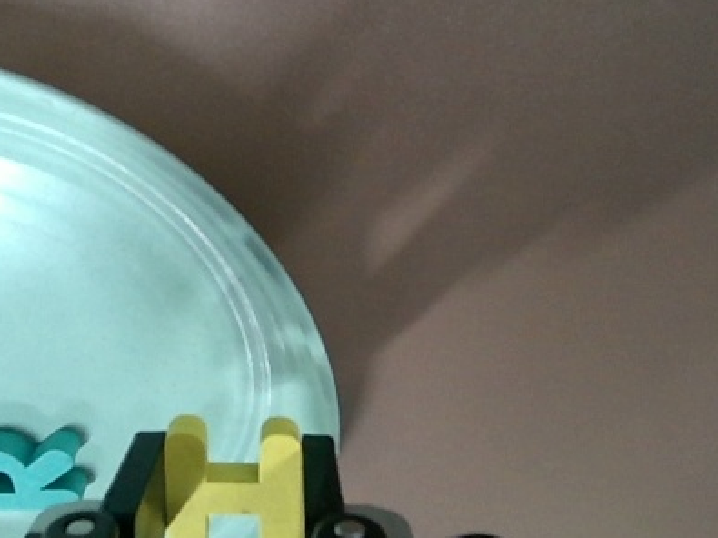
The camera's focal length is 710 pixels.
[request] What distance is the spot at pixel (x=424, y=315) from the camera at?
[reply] about 193 millimetres
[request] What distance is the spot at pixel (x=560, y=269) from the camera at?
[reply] about 190 millimetres
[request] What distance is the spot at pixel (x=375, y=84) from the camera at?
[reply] about 158 millimetres
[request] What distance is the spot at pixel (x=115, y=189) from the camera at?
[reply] about 158 millimetres
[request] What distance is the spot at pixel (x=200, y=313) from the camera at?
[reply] about 178 millimetres
